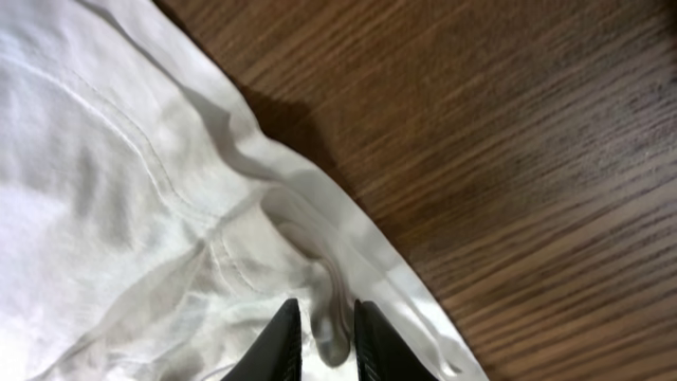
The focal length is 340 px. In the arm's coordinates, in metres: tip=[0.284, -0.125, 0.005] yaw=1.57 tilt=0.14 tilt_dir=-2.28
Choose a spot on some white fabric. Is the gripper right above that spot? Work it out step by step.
White fabric: pixel (175, 223)
Spot straight below the gripper: (339, 288)
Gap right in the picture ≈ -0.051 m
Gap up in the picture ≈ 0.019 m
Picture right, in the arm's axes = (cos(yaw), sin(yaw)) = (cos(1.57), sin(1.57)) = (0.001, 1.000)
Picture up, in the arm's axes = (-sin(yaw), cos(yaw)) = (-1.000, 0.001)
Move = gap right × picture right + gap up × picture up = -0.051 × (0.001, 1.000) + 0.019 × (-1.000, 0.001) = (-0.019, -0.051) m
New position = tip + move = (0.284, -0.125) + (-0.019, -0.051) = (0.265, -0.176) m
Distance to move = √((-0.019)² + (-0.051)²) = 0.054 m
Lined up (within 0.02 m)? 0.054 ≥ 0.02, so no
